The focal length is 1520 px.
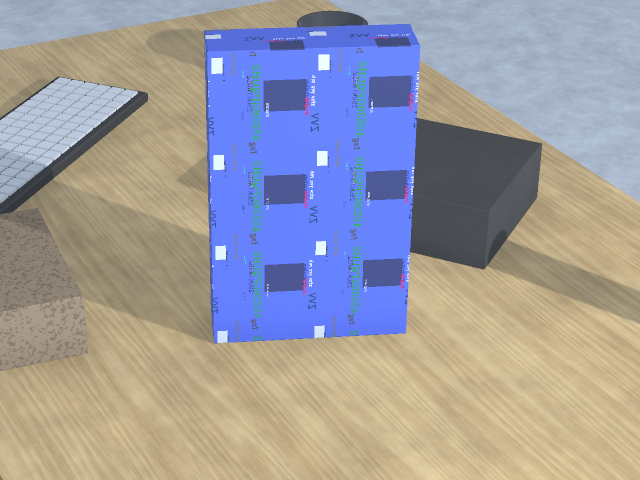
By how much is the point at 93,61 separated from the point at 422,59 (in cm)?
213.2

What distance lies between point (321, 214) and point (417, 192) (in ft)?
0.687

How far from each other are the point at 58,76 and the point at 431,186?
23.84 inches

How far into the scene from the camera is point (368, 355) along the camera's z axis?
4.680ft

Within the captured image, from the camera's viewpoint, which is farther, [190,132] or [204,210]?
[190,132]

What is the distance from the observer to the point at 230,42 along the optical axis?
4.307ft

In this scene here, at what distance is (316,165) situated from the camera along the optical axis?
4.460ft

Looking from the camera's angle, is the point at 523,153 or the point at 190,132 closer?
the point at 523,153

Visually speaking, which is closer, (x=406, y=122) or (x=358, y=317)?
(x=406, y=122)

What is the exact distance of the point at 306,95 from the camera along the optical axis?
1.324 m

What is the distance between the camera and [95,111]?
185.4 centimetres

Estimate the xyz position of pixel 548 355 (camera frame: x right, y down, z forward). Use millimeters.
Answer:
(215, 109, 1431)

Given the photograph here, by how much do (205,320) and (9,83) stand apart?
2.081 feet

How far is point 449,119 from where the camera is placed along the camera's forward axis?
1.888m

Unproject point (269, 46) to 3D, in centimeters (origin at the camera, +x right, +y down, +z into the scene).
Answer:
(-4.3, -16.6, 130.6)

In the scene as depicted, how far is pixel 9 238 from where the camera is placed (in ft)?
4.862

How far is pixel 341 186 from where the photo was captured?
137.3 cm
